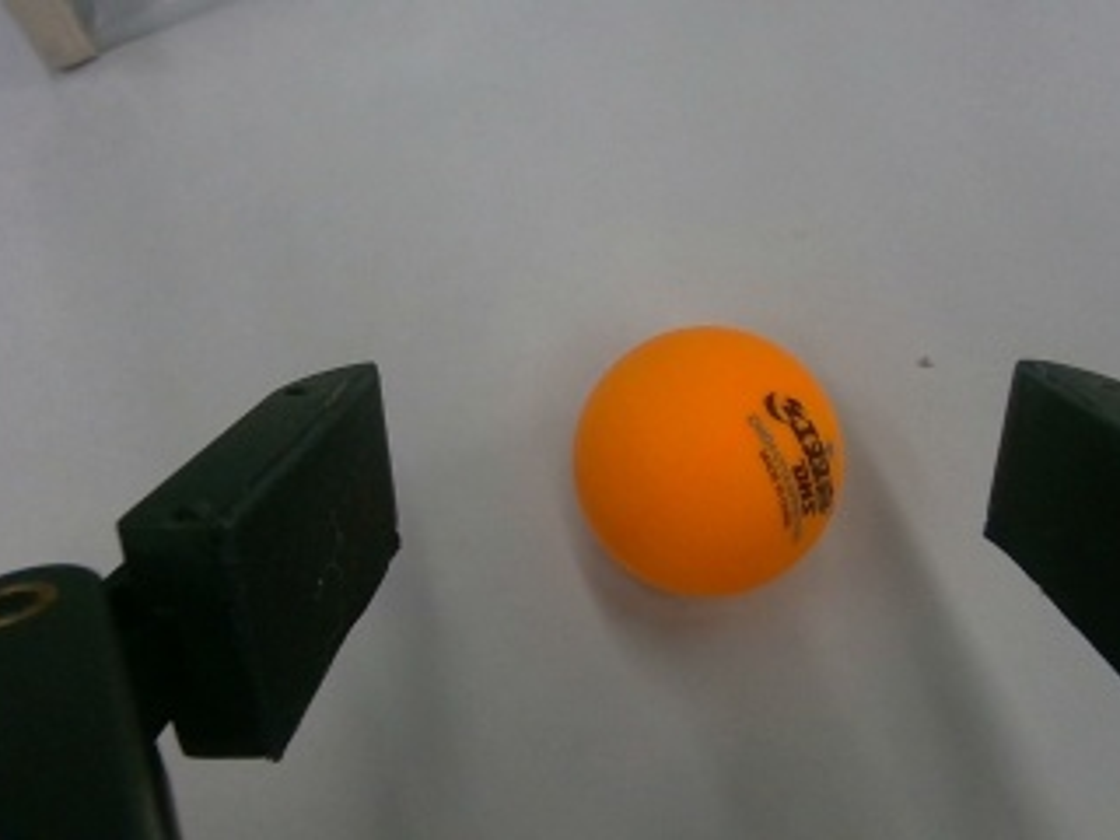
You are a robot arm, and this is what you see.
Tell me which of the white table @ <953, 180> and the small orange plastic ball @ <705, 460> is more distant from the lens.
white table

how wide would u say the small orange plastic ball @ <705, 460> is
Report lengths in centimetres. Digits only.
3.7

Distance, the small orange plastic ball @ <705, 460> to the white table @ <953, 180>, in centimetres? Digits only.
9.2

